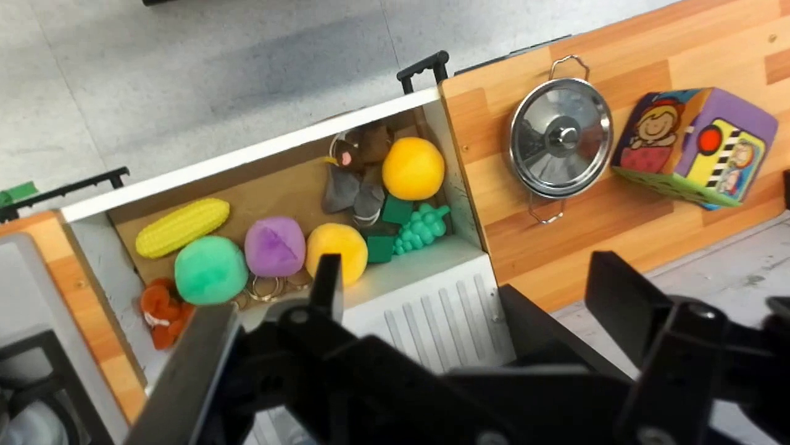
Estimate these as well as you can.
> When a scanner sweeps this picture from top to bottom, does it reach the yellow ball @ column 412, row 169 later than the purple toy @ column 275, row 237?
no
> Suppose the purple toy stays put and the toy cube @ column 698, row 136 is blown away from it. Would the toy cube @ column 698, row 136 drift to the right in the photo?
yes
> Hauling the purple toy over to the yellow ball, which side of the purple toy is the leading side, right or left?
right
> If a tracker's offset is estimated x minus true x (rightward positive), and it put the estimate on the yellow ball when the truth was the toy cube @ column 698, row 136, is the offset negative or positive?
negative
